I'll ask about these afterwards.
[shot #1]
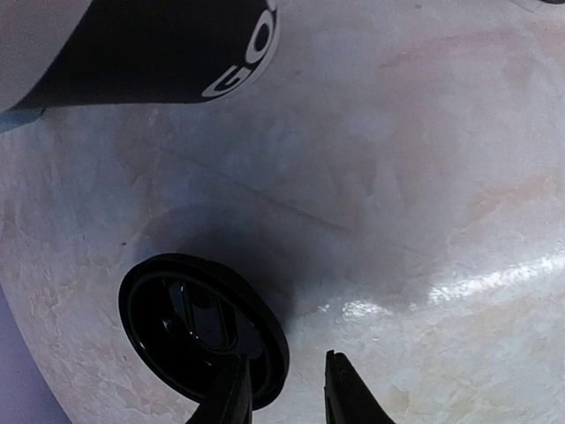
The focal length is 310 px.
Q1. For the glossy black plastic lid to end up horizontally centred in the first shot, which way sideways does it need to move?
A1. Right

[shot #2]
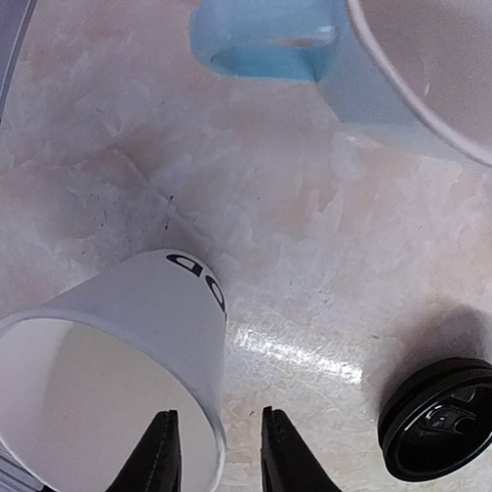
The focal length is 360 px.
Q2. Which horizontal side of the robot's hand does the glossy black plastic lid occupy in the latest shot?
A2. Right

